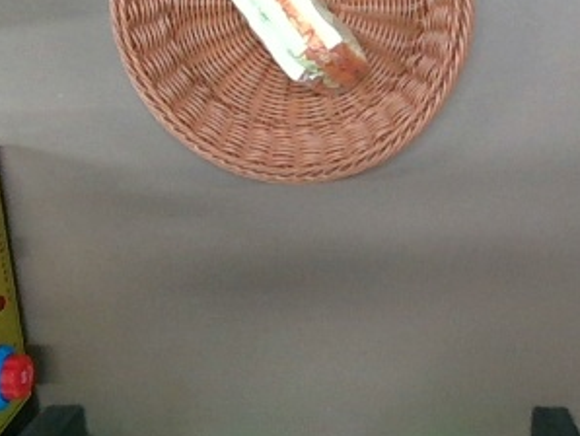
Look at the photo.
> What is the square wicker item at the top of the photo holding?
It's round, and holds a wrapped food-like item.
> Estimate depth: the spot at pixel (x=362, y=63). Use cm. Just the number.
60.8
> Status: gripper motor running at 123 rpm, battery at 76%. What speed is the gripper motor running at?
123 rpm
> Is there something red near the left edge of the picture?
Yes, a red knob-like part is at the lower left.
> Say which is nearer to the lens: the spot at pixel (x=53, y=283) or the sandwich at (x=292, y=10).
sandwich at (x=292, y=10)
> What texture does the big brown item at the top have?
It has a woven wicker texture with strands spreading out from the middle.
